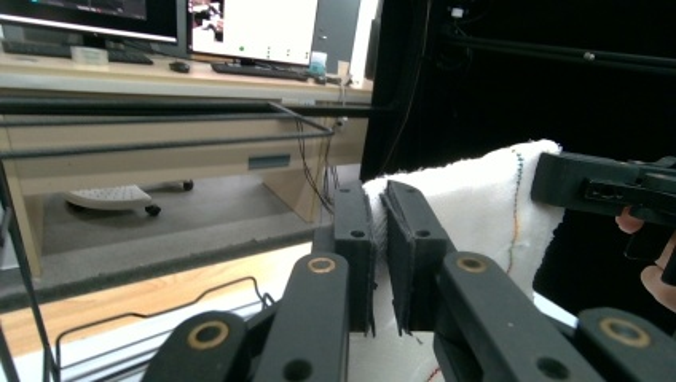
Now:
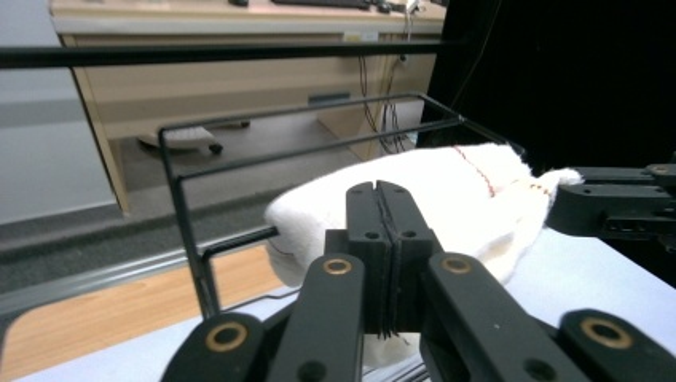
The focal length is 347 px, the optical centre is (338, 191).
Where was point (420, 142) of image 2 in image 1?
hidden
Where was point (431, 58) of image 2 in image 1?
[364, 123]
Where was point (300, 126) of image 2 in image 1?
[245, 189]
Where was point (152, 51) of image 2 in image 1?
[77, 102]
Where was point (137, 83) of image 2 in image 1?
[66, 139]
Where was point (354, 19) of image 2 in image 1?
[293, 88]
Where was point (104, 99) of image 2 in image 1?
[25, 153]
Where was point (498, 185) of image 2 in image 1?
moved
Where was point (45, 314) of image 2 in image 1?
out of view
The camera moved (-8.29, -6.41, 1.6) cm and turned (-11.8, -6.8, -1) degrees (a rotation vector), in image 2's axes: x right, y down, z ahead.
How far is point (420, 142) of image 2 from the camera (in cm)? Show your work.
Same point in image 1: hidden, so can't triangulate
Depth by eye ~ 166.9 cm
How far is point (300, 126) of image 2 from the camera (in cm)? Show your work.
Same point in image 1: (245, 189)
Lens distortion: small
With the camera's turn undone = (245, 189) rotated by (11.8, 6.8, 1) degrees = (287, 116)
Shift in x = 287 - 300 = -13 px
Pixels from centre = 287 - 338 = -51 px
Depth = (focal length * move right - pixels from centre * move ahead) / shift = (347 * (-8.29) - (-51) * 1.6) / (-13) = (-2876.63 - (-81.6)) / (-13) = -2795.03 / (-13) = 215.0 cm
